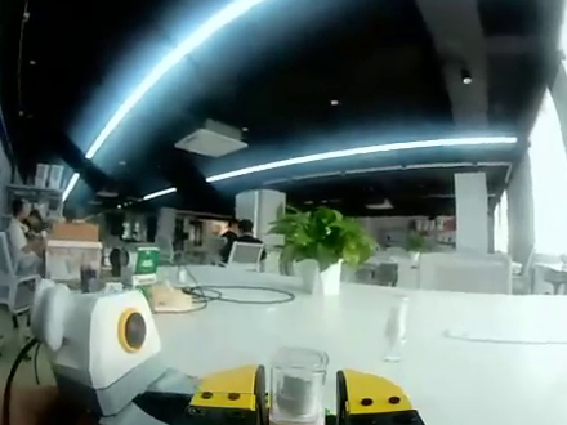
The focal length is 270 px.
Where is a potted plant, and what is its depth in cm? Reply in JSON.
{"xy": [322, 244], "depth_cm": 89.8}
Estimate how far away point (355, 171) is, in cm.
495.5
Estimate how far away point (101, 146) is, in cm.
352.3
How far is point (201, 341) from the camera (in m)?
0.434
